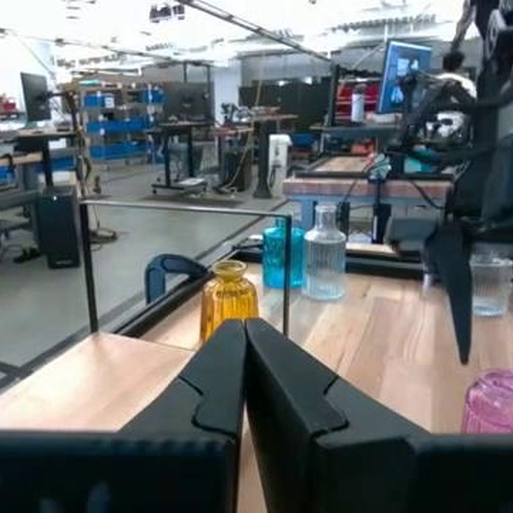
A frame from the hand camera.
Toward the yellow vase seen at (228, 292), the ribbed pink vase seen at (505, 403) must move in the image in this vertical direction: up.
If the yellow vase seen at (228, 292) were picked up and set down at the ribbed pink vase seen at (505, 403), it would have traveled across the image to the right.
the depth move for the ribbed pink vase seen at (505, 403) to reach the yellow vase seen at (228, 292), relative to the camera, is farther
